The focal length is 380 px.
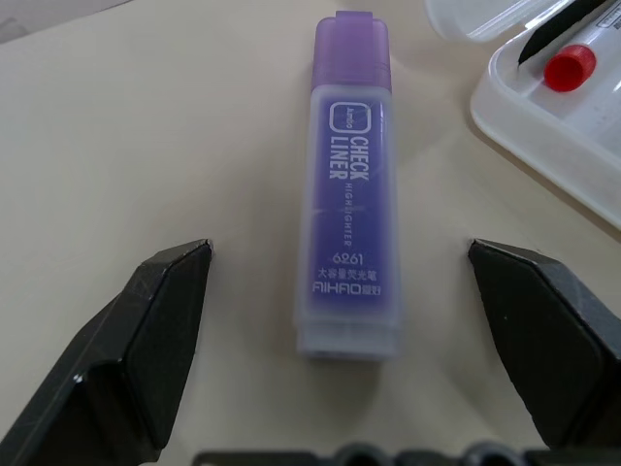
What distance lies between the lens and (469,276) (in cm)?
10.0

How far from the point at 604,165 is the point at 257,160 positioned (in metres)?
0.095

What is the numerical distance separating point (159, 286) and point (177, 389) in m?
0.022

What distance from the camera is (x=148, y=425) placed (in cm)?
6.5

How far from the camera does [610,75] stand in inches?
4.92

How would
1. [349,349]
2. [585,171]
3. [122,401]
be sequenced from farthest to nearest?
[585,171]
[349,349]
[122,401]

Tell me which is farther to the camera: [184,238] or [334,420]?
[184,238]

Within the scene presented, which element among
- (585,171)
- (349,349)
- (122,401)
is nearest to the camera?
(122,401)

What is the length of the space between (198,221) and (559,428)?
0.094 meters

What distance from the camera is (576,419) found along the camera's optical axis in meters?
0.062

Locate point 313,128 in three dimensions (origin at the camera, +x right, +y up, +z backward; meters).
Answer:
(0.001, 0.029, -0.104)

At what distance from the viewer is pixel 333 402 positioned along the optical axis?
0.283ft

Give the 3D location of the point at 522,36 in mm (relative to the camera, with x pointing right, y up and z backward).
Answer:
(69, 64, -122)

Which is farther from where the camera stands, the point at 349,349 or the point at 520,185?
the point at 520,185

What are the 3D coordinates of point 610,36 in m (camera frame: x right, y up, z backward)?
(0.100, 0.066, -0.125)

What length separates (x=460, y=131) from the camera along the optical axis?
122 mm

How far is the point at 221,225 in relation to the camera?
10.8 cm

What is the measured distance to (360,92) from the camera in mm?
107

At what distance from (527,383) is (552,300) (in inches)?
0.73

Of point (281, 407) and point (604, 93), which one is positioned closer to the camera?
point (281, 407)

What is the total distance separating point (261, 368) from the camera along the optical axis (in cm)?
8.9

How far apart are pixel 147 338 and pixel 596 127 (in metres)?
0.137

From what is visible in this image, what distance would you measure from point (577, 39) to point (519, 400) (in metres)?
0.115
